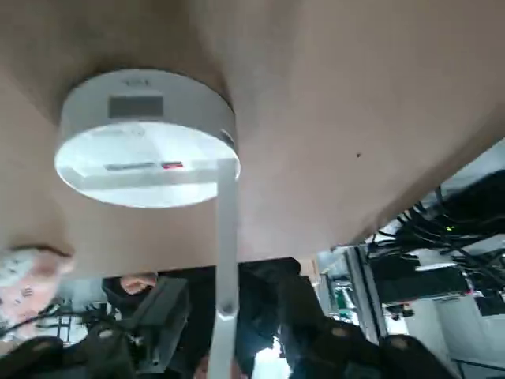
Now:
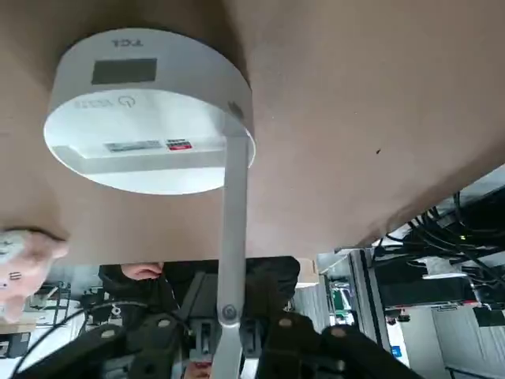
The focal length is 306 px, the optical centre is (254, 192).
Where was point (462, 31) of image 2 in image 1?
[414, 52]
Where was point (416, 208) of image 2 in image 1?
[402, 203]
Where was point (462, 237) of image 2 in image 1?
[448, 228]
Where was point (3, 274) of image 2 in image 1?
[15, 291]
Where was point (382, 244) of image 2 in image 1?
[375, 240]
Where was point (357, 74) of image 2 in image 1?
[329, 92]
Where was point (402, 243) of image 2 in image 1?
[393, 238]
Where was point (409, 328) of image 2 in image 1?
[414, 323]
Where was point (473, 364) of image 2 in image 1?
[479, 353]
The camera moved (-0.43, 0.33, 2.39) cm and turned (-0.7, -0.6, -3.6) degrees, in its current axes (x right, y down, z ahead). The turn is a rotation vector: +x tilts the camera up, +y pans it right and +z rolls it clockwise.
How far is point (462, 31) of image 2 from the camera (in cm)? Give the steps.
Same point in image 1: (414, 52)
Lens distortion: small
Without the rotation = (414, 52) rotated by (0.7, 0.6, 3.6) degrees = (428, 57)
Disparity in x = 428 - 462 = -34 px
Pixels from centre = 428 - 254 = 174 px
Depth = (focal length · move right - pixels from centre · move ahead) / disparity = (306 · (-0.43) - 174 · 2.39) / (-34) = (-131.58 - 415.86) / (-34) = -547.44 / (-34) = 16.1 cm
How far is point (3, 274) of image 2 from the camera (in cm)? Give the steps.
Same point in image 1: (15, 291)
Lens distortion: small
Without the rotation = (15, 291) rotated by (0.7, 0.6, 3.6) degrees = (15, 271)
Disparity in x = 15 - 3 = 12 px
Pixels from centre = 15 - 254 = -239 px
Depth = (focal length · move right - pixels from centre · move ahead) / disparity = (306 · (-0.43) - (-239) · 2.39) / 12 = (-131.58 - (-571.21)) / 12 = 439.63 / 12 = 36.6 cm
